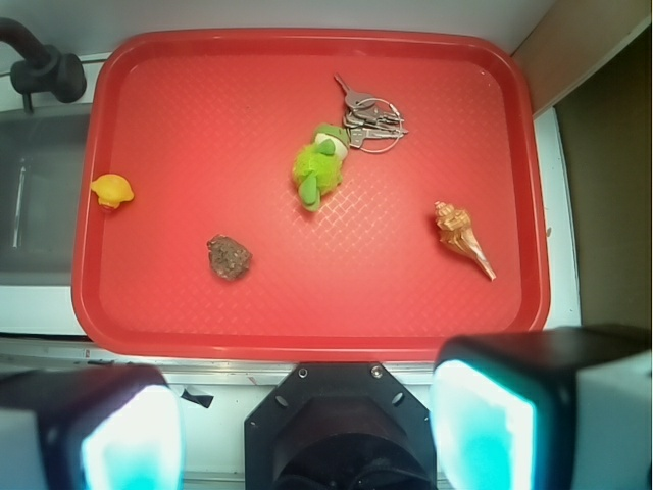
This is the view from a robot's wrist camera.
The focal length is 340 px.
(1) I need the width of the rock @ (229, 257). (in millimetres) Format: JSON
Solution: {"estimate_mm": 38}
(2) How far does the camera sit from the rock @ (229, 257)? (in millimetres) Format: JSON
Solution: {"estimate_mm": 275}
